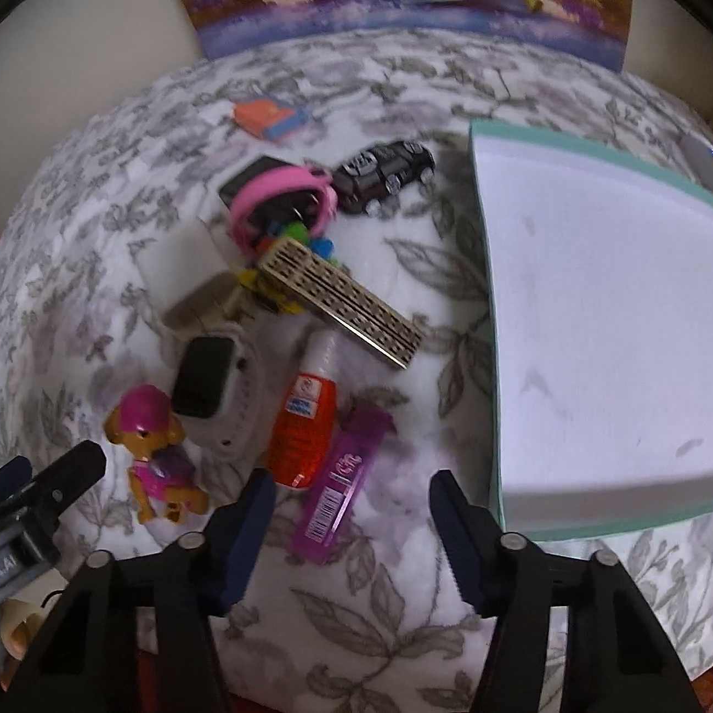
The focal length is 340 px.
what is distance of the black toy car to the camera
16.2 centimeters
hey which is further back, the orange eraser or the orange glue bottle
the orange eraser
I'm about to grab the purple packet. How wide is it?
2.0 centimeters
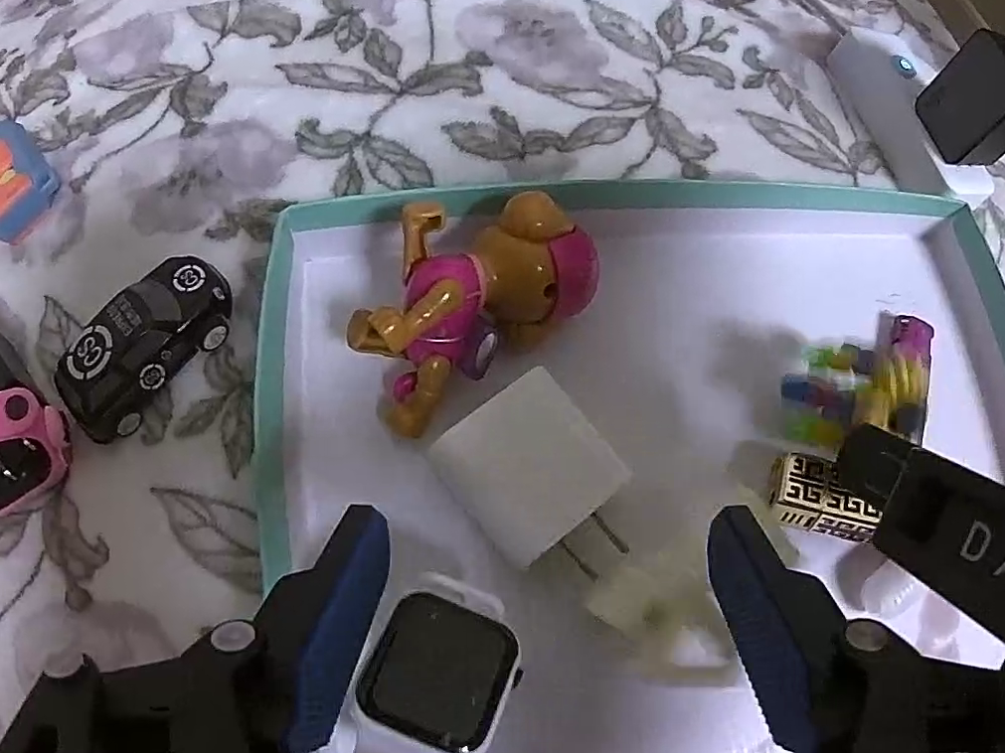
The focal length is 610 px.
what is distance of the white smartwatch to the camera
11.4 centimeters
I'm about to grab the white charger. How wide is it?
4.2 centimeters
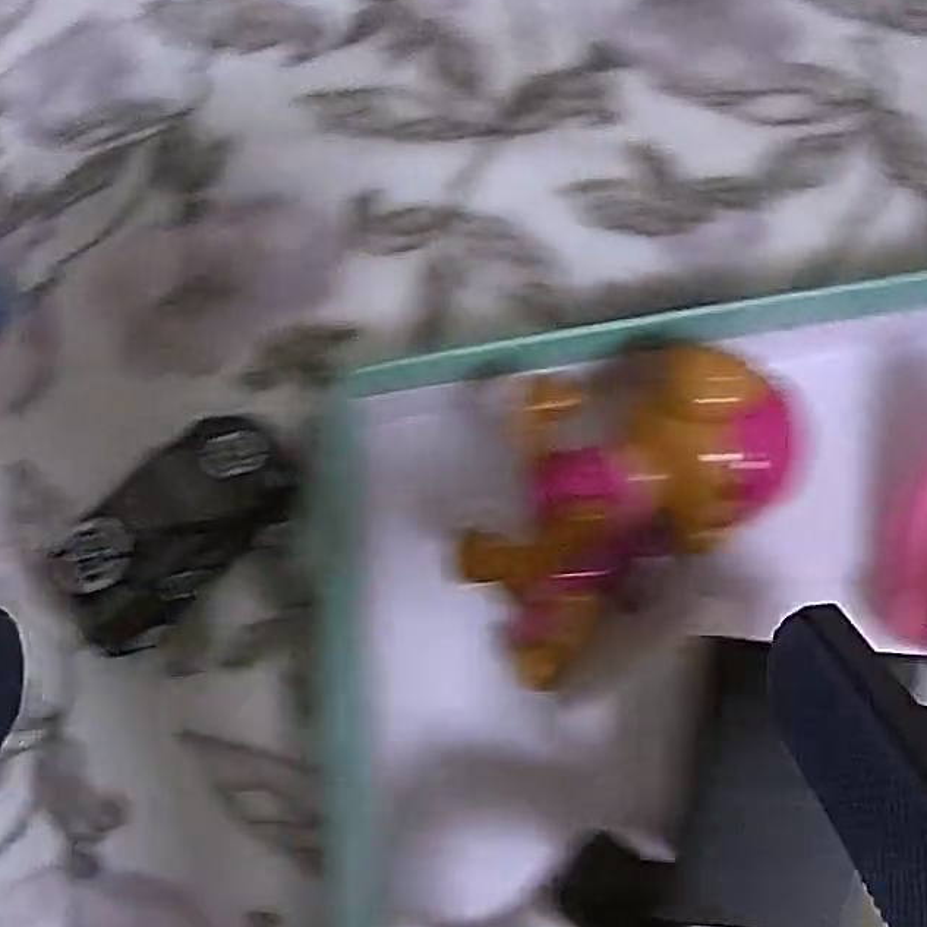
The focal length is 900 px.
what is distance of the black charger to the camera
12.4 centimeters
